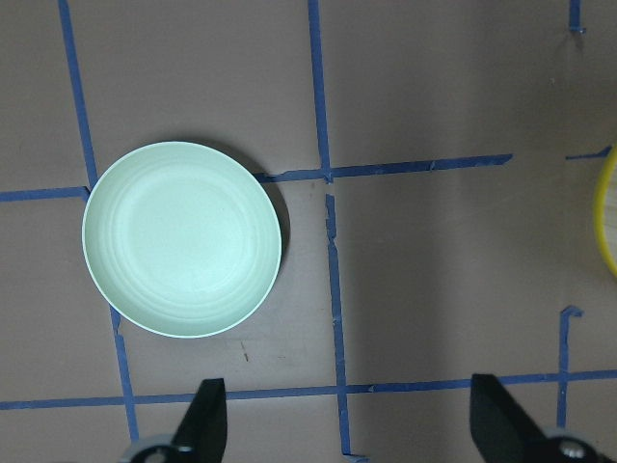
What is the depth gap between the gripper fingertips and the pale green plate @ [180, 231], along the approach direction only in inches? Answer in a sentence.
Along the tool axis, the pale green plate sits beyond the tool tip by 12.2 inches.
pointing at the pale green plate: required horizontal and vertical move
Give it in inches. Answer in a sentence.
For the TCP to aim directly at the pale green plate, the required in-plane correction is 5.9 inches to the left and 0.9 inches up.
